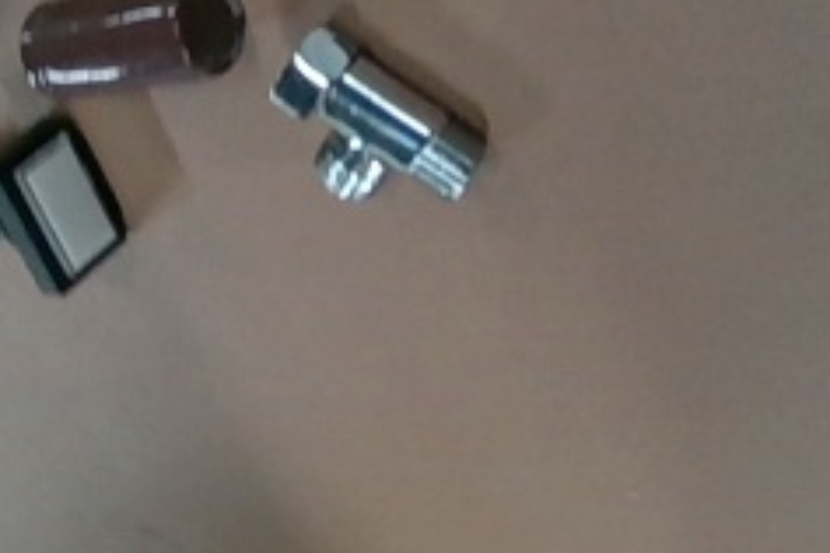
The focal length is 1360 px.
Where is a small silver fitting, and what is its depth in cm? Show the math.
Location: (383, 124)
Opposite edges: (281, 75), (461, 197)
Size in pixels = √((461 − 281)² + (197 − 75)²) = 217 px
Real size ≈ 5.8 cm
Distance = focal length × real size ÷ size in pixels = 1360 × 5.8 ÷ 217 = 36.4 cm
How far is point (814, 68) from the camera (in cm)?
32.0
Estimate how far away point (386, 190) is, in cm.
39.8
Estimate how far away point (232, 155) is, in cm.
41.7
